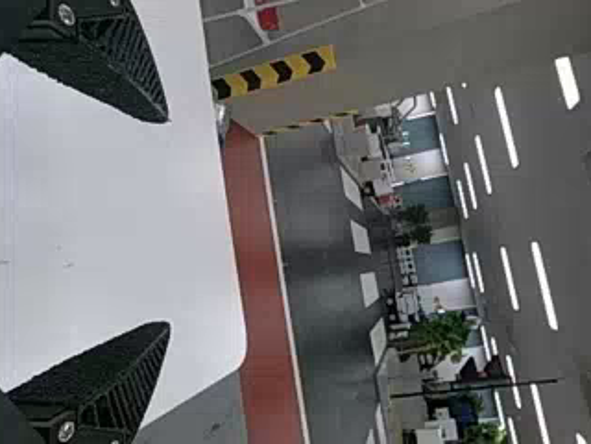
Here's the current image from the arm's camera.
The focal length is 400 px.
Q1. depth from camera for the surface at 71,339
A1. 0.29 metres.

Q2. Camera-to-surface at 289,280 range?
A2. 3.32 metres.

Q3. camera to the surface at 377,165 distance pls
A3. 8.74 metres.

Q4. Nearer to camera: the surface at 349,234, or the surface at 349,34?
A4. The surface at 349,34.

